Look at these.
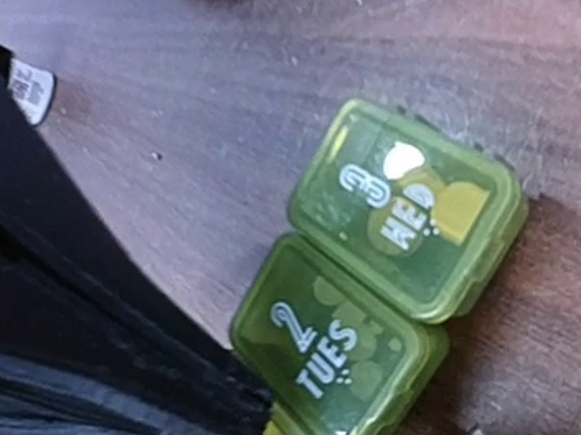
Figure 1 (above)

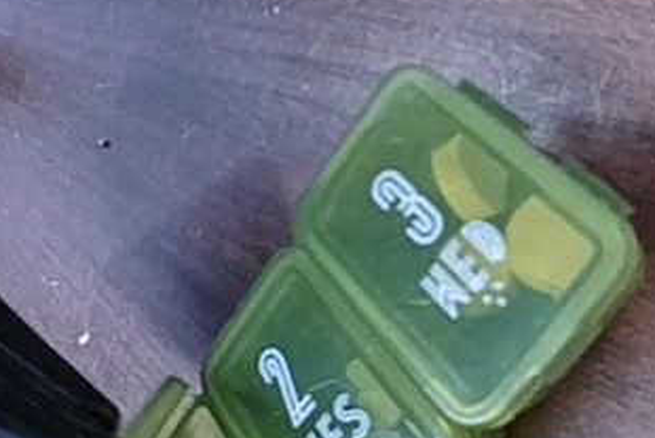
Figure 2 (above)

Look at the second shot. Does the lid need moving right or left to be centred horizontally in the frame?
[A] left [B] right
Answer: A
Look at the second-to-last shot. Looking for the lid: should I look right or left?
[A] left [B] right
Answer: B
